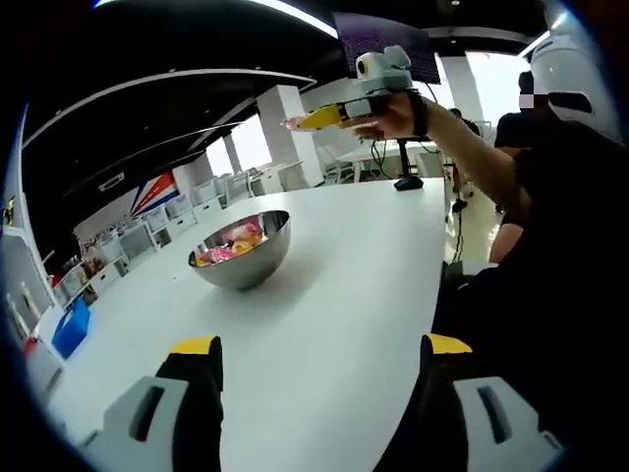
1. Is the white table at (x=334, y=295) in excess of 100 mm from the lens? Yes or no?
Yes.
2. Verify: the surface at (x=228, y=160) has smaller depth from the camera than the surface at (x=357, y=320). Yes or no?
No.
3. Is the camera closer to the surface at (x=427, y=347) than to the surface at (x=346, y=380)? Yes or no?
Yes.
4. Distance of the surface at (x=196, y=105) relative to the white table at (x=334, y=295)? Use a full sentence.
The vector from the white table at (x=334, y=295) to the surface at (x=196, y=105) has a length of 4632 mm.
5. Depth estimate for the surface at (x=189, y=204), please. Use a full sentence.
The image puts the surface at (x=189, y=204) at a depth of 2107 mm.
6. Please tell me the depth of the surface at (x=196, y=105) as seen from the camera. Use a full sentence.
Along the camera's viewing axis, the surface at (x=196, y=105) is 2953 mm out.
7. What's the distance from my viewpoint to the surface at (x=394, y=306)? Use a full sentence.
From the viewpoint of this photo, the surface at (x=394, y=306) is 228 mm away.
